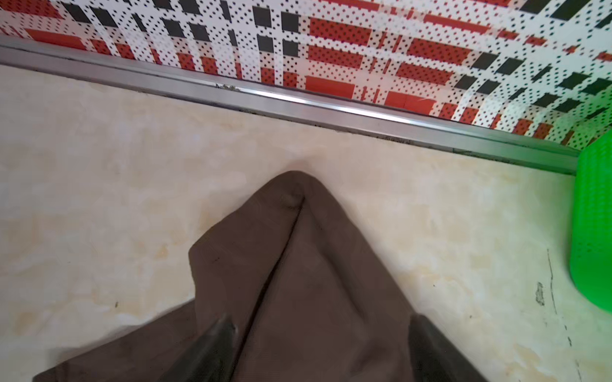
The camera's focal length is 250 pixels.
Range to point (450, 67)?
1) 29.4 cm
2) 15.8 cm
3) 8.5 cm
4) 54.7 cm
1
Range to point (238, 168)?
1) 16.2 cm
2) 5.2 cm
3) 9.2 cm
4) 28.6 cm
4
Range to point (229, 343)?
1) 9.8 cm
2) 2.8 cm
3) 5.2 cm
1
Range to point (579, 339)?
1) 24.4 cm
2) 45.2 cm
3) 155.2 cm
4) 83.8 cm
1
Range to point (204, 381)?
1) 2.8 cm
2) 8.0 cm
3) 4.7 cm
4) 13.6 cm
2
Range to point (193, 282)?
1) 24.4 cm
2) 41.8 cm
1
